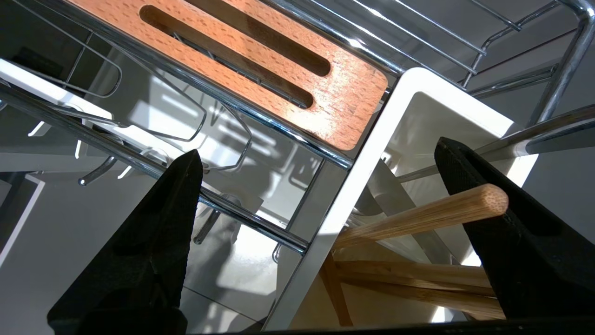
[request] is the spot at pixel (x=225, y=290) more distant from the lens than the spot at pixel (x=248, y=44)
Yes or no?
[reply] Yes
[request] i need the depth for the spot at pixel (x=255, y=271)
[centimeters]
[reply] Judging by eye, the spot at pixel (x=255, y=271) is 73.3 cm from the camera.
[request] which of the spot at pixel (x=204, y=309) and the spot at pixel (x=155, y=26) does the camera see from farther away
[reply] In terms of distance to the camera, between the spot at pixel (x=204, y=309) and the spot at pixel (x=155, y=26) the larger belongs to the spot at pixel (x=204, y=309).
[request] Depth to the spot at pixel (x=220, y=266), please. [centimeters]
[reply] The spot at pixel (x=220, y=266) is at a depth of 72.9 cm.
[request] Estimate how far from the lens the spot at pixel (x=209, y=272) is. [centimeters]
[reply] The depth of the spot at pixel (x=209, y=272) is 73.0 cm.
